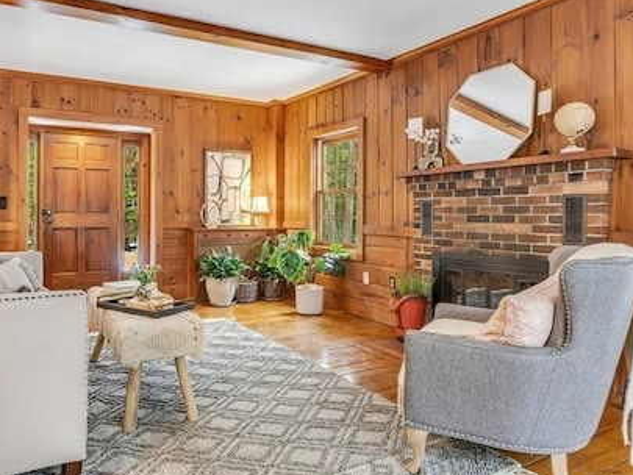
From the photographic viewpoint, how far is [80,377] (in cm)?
180

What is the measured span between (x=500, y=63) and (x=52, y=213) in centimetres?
472

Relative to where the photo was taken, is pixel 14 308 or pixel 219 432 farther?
pixel 219 432

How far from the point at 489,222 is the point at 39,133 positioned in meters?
4.69

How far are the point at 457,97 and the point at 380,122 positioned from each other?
97 cm

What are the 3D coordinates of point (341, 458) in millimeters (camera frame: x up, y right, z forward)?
(-915, 95, 2258)

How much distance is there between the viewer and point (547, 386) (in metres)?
1.92

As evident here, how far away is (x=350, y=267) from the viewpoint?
207 inches

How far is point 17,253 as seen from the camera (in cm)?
396

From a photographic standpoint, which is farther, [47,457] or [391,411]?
[391,411]

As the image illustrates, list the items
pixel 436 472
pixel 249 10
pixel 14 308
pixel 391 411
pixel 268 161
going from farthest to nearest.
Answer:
pixel 268 161
pixel 249 10
pixel 391 411
pixel 436 472
pixel 14 308

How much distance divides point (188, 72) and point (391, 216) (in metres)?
2.40

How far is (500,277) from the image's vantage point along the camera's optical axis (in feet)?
12.2

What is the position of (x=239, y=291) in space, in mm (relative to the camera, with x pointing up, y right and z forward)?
(-588, -859, 5751)

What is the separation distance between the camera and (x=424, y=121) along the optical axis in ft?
14.4

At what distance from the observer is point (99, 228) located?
5891 mm

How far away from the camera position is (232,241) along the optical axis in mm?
5975

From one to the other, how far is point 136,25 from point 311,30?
1283 mm

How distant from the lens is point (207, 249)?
5819 mm

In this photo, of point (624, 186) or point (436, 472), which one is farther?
point (624, 186)

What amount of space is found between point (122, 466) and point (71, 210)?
4.31 metres

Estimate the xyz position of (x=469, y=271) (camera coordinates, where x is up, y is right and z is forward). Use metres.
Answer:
(-0.23, 1.10, 3.95)

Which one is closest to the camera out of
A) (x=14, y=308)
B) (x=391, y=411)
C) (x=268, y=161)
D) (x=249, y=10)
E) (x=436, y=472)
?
(x=14, y=308)
